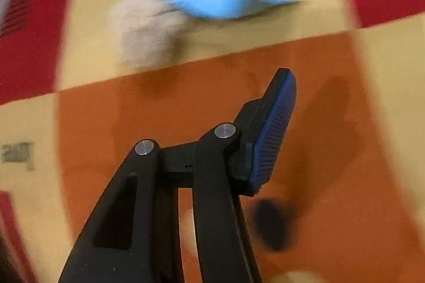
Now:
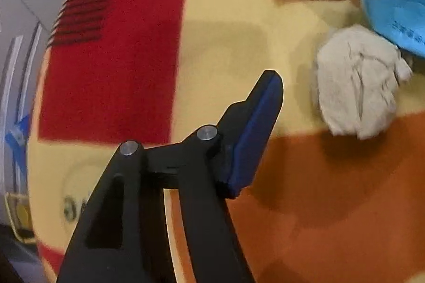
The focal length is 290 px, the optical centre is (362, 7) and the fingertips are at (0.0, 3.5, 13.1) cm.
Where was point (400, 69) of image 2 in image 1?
[163, 19]
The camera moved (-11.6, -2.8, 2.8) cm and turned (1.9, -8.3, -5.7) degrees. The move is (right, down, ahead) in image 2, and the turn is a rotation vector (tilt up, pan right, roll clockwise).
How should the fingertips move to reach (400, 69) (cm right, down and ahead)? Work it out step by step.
Match in image 1: (163, 19)
Lens distortion: too large to triangulate
Estimated depth ≈ 13.7 cm
Right of the camera = (x − centre x) × depth ÷ focal length = (400 − 362) × 13.7 ÷ 290 = 1.8 cm
Down from the camera = (y − centre y) × depth ÷ focal length = (69 − 7) × 13.7 ÷ 290 = 2.9 cm
From the fingertips = (right, down, depth) − fingertips = (1.8, 2.9, 13.7) − (0.0, 3.5, 13.1) = (1.8, -0.6, 0.6) cm
Between the fingers? maybe
